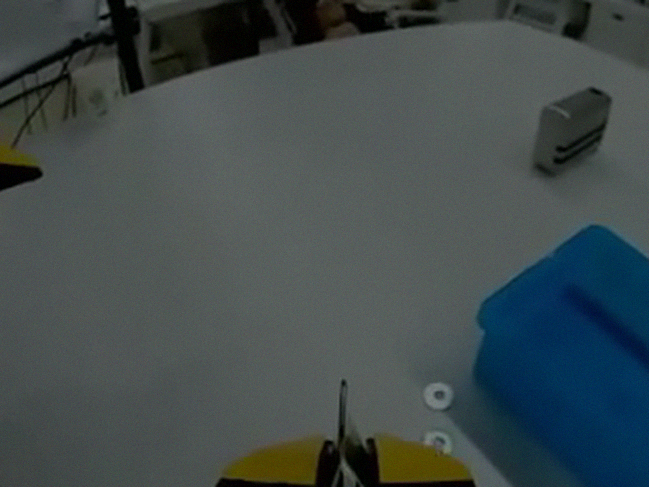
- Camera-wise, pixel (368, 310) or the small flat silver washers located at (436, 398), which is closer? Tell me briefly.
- The small flat silver washers located at (436, 398) is closest.
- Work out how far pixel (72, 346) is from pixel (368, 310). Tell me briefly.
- About 197 mm, straight-line.
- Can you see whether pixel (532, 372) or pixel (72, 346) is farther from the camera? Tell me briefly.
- That's pixel (72, 346).
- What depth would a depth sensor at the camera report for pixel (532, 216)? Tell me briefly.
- Somewhere near 314 mm.
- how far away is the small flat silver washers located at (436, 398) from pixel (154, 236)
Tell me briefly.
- It's about 242 mm.
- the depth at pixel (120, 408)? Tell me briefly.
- About 208 mm.
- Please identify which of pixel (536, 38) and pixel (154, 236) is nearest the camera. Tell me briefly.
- Pixel (154, 236), I think.
